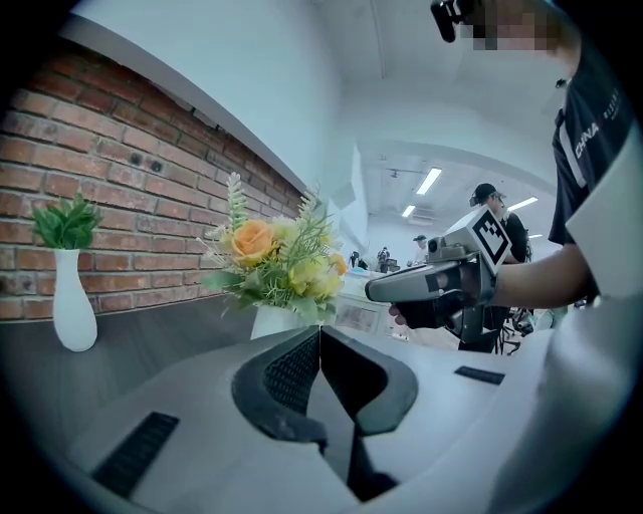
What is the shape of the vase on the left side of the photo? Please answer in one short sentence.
It has a slender neck and a rounded, wider lower body.
Say the depth of the point at [355, 123]. [mm] A rough figure will do. Digits only.
1228
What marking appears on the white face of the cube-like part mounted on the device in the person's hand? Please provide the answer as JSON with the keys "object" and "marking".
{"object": "cube-like part on the handheld device", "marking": "black and white blocky square pattern"}
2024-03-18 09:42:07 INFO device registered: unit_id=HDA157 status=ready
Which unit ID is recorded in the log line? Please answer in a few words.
HDA157
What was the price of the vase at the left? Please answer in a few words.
The photo cannot show that.
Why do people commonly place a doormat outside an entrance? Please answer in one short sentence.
It allows people to wipe dirt and moisture from their shoes before entering.
Which is closer: the point at [358, 185], the point at [251, 180]?
point at [251, 180]
Determine whether the point at [282, 191] is positioned farther from the camera than the spot at [275, 266]. Reply YES or NO.
YES
